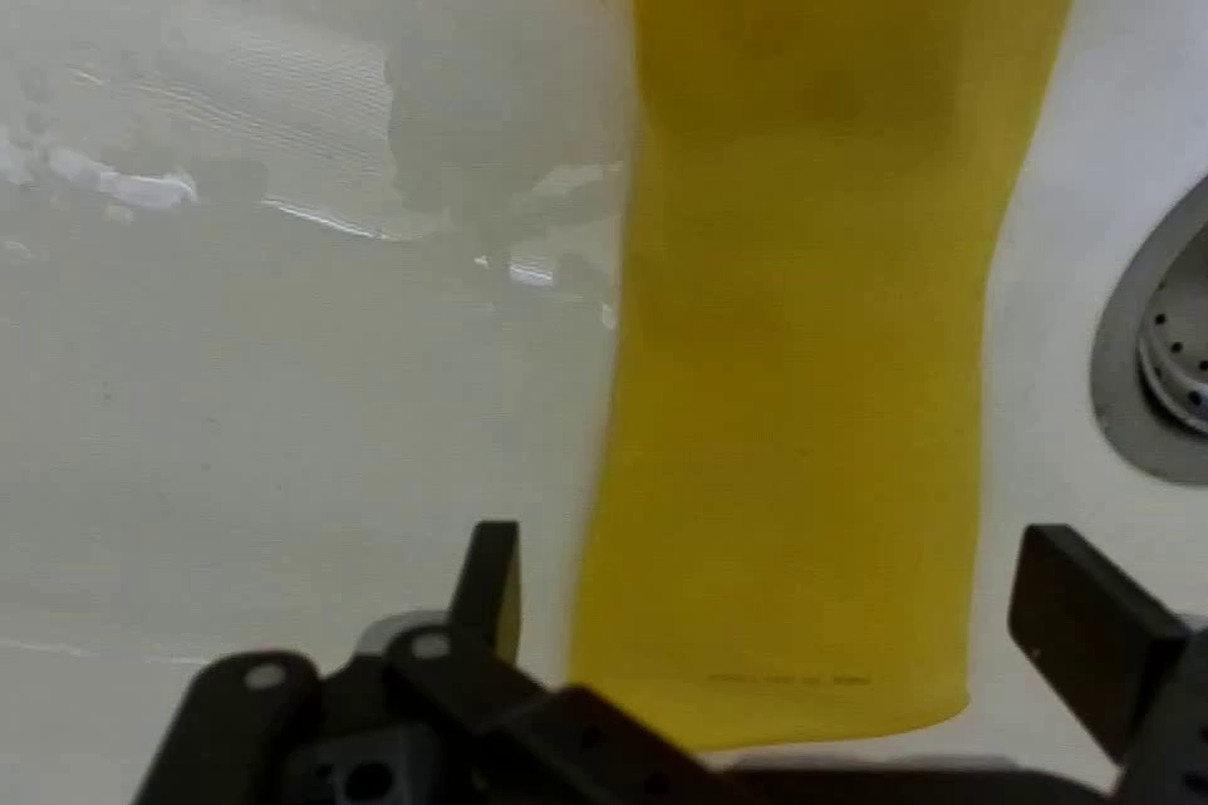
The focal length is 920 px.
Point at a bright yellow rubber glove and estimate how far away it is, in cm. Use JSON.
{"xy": [841, 111], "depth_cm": 18.7}
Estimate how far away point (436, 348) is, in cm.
21.2
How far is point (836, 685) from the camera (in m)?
0.262
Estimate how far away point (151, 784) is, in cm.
9.0
